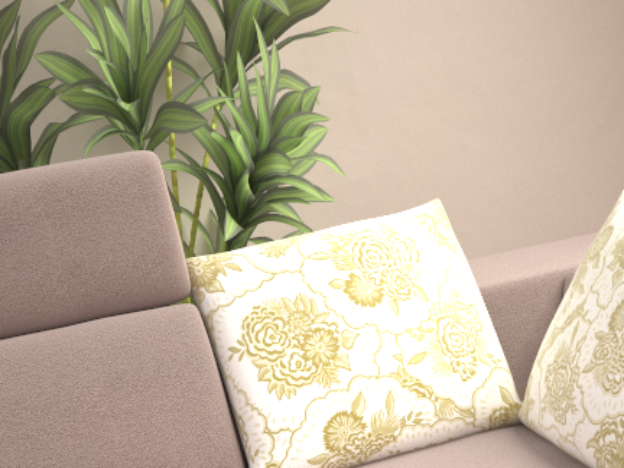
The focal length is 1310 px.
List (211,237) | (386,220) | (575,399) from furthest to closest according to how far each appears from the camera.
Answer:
(211,237) > (386,220) > (575,399)

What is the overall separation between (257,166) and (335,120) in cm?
65

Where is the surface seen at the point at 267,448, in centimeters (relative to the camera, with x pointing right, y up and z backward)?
(-8, -36, -218)

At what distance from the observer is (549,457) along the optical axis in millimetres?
2125

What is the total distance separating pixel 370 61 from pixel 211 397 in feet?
4.49

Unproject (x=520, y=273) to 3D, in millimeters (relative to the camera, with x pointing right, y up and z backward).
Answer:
(408, -78, -2584)

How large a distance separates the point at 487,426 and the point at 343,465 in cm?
28

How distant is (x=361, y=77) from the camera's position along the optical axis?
3.36 m

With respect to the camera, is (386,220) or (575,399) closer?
(575,399)

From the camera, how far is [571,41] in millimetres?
3517

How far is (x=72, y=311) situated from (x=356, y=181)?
4.16 feet

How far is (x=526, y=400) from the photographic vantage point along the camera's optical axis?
225 centimetres

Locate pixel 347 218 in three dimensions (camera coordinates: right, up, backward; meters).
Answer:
(0.09, 0.03, -3.39)

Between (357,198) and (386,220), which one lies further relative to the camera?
(357,198)

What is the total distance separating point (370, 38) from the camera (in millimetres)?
3354

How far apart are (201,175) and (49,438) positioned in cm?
79

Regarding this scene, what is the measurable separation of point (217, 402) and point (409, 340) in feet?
1.14

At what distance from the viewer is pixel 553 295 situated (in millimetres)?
2549

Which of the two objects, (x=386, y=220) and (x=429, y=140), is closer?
(x=386, y=220)

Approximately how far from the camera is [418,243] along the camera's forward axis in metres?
2.38

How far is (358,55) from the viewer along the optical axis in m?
3.35

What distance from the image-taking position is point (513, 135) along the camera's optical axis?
3.50 metres

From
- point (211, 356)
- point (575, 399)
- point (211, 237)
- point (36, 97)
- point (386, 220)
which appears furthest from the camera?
point (211, 237)
